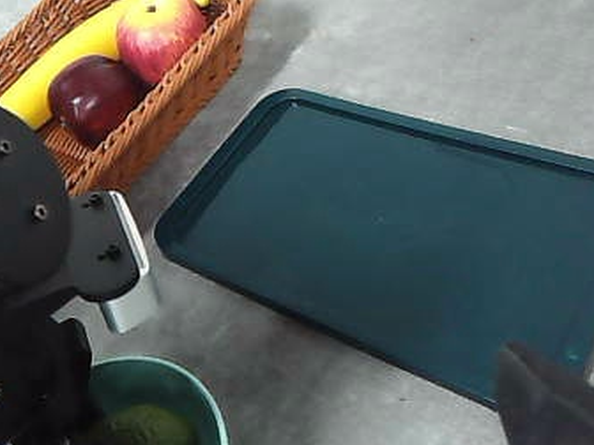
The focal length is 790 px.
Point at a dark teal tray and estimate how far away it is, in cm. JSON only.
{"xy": [418, 235], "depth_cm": 46.4}
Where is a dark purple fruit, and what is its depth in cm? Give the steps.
Pixel: (91, 94)
Endpoints: (64, 124), (124, 64)
Apparent size = √((124 - 64)² + (124 - 64)²) = 85 px
Actual size ≈ 6.2 cm
Distance = focal length · actual size / apparent size = 790 · 6.2 / 85 = 57.6 cm
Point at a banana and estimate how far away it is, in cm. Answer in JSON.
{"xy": [71, 53], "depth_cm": 61.6}
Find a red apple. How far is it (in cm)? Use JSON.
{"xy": [161, 34], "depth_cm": 57.2}
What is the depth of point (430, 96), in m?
0.54
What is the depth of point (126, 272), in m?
0.32
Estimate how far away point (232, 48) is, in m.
0.60
